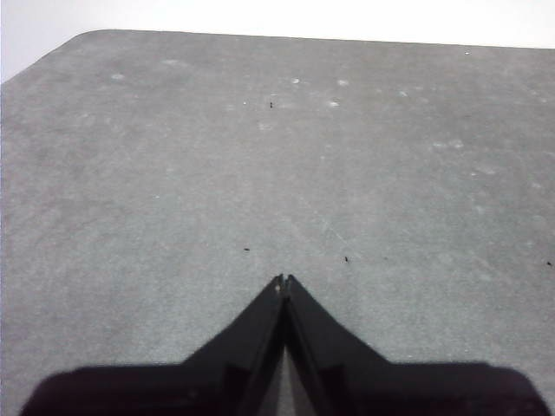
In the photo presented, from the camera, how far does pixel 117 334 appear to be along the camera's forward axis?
231mm

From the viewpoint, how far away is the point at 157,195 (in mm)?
335

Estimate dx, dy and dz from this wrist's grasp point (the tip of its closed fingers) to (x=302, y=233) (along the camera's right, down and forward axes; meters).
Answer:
(0.014, -0.008, 0.170)

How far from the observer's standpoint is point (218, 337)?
89 mm

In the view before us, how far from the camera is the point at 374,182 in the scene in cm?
36.0

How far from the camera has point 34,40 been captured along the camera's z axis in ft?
2.231

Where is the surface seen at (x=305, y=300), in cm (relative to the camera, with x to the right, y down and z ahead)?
(0.6, 2.6, 11.0)

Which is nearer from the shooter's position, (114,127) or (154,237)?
(154,237)

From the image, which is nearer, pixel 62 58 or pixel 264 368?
pixel 264 368

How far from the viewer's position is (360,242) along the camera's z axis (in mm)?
297

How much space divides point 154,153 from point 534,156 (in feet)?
1.256

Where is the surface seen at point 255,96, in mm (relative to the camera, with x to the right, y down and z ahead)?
(-36, -143, 501)

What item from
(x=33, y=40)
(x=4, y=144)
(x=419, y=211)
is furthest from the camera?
(x=33, y=40)

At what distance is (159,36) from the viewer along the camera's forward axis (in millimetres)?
677

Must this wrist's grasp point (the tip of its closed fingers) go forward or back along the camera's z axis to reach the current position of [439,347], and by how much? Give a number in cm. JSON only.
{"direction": "forward", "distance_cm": 9.9}

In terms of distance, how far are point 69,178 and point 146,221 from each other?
0.328ft

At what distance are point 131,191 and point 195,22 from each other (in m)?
0.467

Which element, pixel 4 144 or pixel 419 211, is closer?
pixel 419 211

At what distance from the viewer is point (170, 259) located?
27.7 centimetres

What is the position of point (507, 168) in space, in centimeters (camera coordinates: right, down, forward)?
(21.7, -3.9, 38.5)

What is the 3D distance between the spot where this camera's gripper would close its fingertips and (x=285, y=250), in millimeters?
155

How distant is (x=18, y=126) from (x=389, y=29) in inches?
23.14

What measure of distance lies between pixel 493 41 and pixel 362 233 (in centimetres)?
59.2

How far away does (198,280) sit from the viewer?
0.263m

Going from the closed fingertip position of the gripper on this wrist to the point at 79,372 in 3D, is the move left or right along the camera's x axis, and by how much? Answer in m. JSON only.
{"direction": "left", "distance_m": 0.029}

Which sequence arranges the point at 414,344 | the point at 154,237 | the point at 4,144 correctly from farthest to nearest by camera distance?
the point at 4,144
the point at 154,237
the point at 414,344

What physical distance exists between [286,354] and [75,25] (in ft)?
2.468
